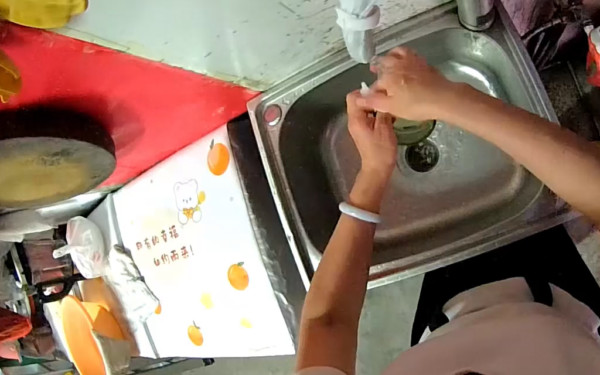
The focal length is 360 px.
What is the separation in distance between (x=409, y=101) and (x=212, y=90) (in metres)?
0.37

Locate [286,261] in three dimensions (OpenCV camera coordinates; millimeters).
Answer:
(-30, 145, 703)

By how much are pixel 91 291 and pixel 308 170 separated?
91.1cm

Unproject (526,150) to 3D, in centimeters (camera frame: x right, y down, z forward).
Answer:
(20.6, -3.3, 28.2)

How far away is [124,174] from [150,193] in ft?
0.28

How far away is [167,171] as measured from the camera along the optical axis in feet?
2.69

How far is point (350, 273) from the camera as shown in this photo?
0.43 meters

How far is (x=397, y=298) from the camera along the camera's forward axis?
1325mm

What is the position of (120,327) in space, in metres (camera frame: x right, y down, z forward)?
(-0.568, 0.420, 0.948)

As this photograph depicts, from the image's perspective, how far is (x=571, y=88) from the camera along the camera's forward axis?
970 mm

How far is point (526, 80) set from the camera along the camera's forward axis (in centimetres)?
44.3

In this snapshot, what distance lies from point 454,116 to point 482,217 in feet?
1.26

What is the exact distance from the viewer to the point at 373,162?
0.45 metres

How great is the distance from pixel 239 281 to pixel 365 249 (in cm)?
38.5

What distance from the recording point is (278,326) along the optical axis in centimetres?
69.6

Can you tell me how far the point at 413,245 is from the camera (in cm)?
72.3

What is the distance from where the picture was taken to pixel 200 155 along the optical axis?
2.506ft
